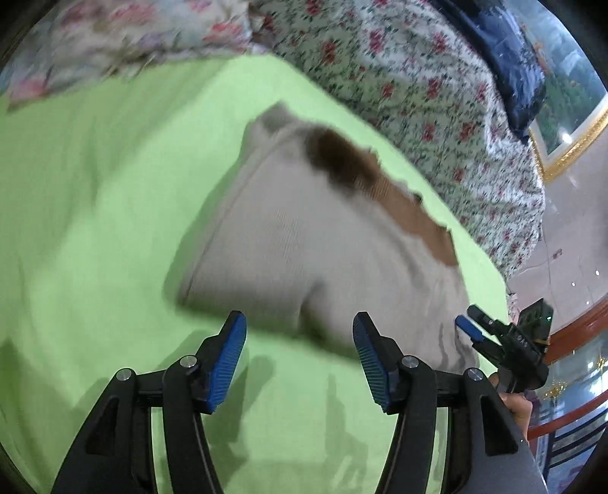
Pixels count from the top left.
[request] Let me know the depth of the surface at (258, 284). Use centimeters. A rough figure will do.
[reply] About 14 centimeters.
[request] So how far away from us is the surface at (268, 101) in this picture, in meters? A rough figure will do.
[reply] Looks like 0.27 meters.
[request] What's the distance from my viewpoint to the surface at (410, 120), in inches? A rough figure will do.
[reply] The depth is 16 inches.
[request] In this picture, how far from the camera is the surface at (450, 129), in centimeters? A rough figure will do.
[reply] Around 39 centimeters.
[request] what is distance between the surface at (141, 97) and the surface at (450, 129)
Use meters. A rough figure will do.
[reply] Roughly 0.57 meters.
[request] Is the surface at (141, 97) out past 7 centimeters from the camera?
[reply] yes
